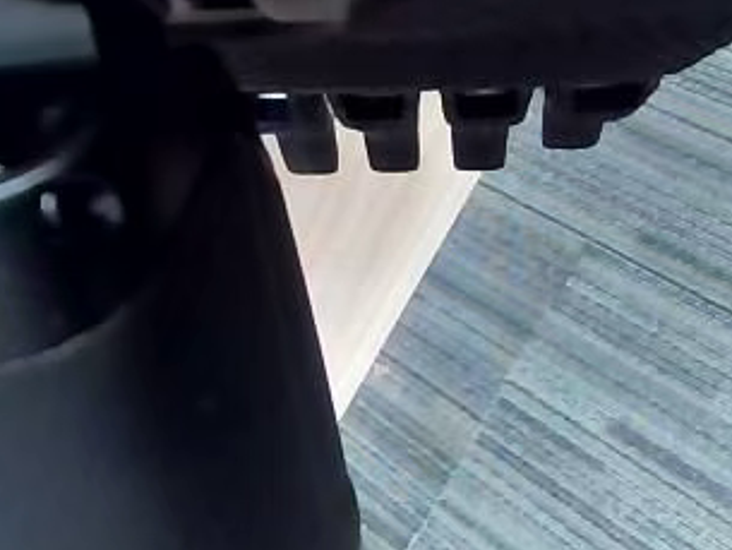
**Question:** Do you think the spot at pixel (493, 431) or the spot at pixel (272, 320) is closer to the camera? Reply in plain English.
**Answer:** The closer one is the spot at pixel (272, 320).

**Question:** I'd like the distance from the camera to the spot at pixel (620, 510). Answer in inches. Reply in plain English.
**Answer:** 22.7 inches.

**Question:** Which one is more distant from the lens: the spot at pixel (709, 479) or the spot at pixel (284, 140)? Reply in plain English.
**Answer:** Farther: the spot at pixel (709, 479)

